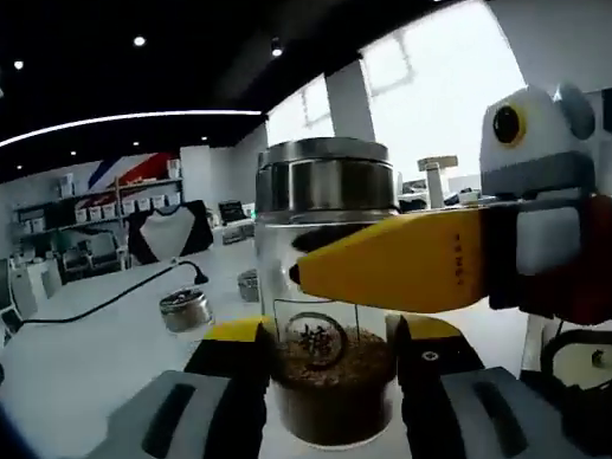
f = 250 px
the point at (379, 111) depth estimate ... 97.6 in
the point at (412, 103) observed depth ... 84.1 in
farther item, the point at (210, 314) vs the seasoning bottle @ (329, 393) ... the point at (210, 314)
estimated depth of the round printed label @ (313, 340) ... 3.3 in
